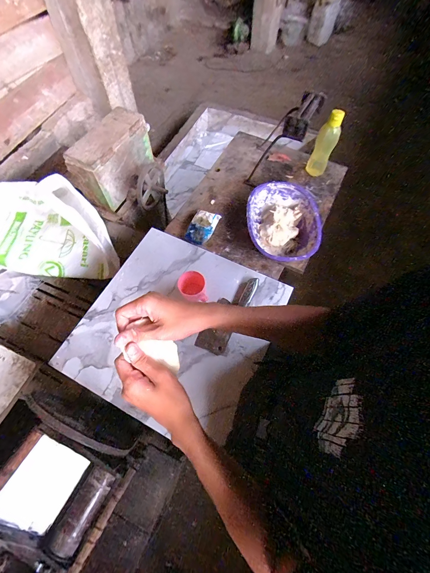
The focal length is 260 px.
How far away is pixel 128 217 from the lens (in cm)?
119.5

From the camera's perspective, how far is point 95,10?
1362 mm

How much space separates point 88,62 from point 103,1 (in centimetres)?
29.5

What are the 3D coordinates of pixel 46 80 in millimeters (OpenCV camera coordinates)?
(-985, -1200, 1527)

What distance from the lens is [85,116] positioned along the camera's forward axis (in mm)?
1773

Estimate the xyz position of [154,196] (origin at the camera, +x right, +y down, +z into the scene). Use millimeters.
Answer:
(-281, -417, 1217)

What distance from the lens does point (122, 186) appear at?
112.3cm

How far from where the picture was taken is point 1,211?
116.5 centimetres

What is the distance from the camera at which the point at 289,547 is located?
1.118 feet

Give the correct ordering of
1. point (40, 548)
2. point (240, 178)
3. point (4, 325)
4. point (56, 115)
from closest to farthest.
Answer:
1. point (40, 548)
2. point (240, 178)
3. point (4, 325)
4. point (56, 115)

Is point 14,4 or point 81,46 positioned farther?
point 81,46

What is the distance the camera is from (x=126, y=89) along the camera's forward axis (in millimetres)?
1727

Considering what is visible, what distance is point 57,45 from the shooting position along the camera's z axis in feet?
4.924

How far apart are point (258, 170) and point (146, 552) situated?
1.247 meters

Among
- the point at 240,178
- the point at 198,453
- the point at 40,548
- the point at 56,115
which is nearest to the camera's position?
the point at 198,453

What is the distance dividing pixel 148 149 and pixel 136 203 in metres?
0.249

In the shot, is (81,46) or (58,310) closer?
(58,310)

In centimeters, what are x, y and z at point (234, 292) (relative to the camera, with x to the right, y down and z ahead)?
(5.6, 1.8, 77.1)

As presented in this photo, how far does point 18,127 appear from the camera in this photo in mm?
1469

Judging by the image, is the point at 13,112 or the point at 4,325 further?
the point at 13,112

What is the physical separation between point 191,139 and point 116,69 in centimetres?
80.2

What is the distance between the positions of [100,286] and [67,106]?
129.5 cm

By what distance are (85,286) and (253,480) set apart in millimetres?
1111
